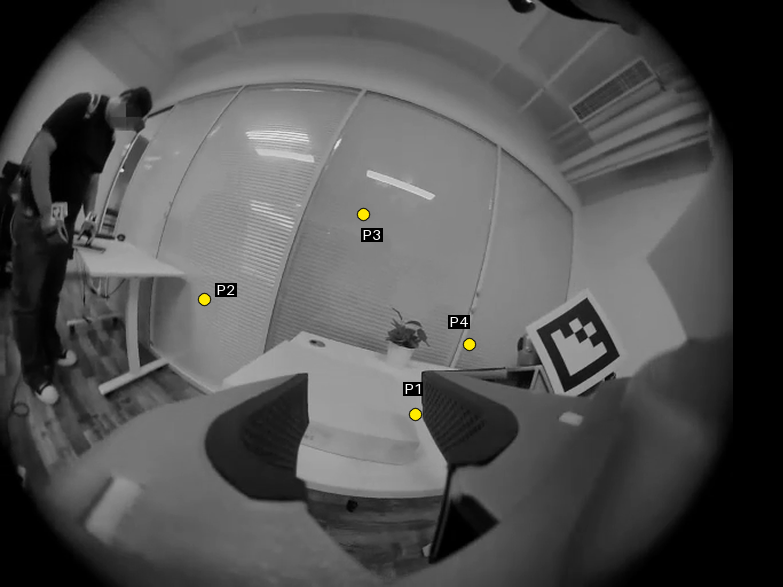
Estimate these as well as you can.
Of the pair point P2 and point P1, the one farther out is point P2.
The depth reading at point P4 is 0.951 meters.
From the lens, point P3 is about 0.874 meters away.
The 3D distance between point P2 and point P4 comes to 1.645 meters.
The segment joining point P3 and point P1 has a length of 0.881 meters.
